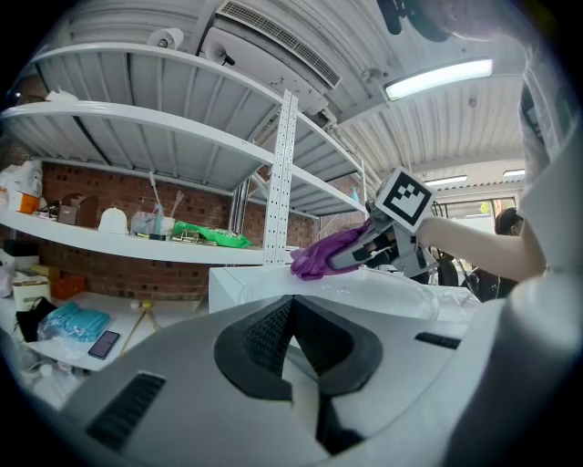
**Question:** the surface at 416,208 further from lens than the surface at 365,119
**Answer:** no

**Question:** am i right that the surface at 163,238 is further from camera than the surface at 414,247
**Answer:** yes

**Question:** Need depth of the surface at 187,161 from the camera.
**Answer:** ~60.0 cm

